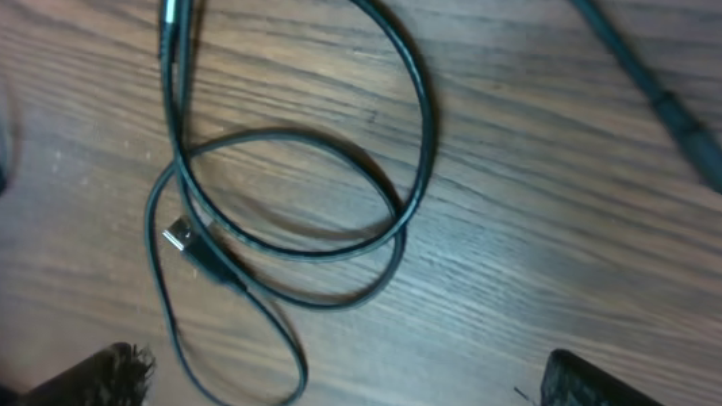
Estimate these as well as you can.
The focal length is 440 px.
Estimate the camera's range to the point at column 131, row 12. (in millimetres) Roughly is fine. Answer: Approx. 183 millimetres.
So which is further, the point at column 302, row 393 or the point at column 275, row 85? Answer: The point at column 302, row 393.
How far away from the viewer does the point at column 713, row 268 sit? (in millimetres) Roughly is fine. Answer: Approx. 153 millimetres.
